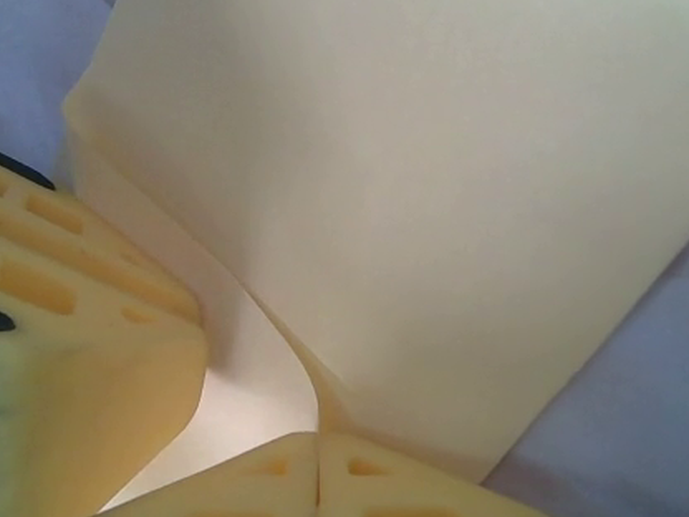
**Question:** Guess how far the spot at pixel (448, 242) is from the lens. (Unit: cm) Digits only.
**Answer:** 8.2

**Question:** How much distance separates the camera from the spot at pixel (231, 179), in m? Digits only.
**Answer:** 0.098

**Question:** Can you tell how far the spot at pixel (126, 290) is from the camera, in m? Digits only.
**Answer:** 0.099

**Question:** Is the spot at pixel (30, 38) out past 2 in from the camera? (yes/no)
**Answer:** Yes

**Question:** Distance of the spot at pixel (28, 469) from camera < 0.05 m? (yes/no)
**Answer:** No

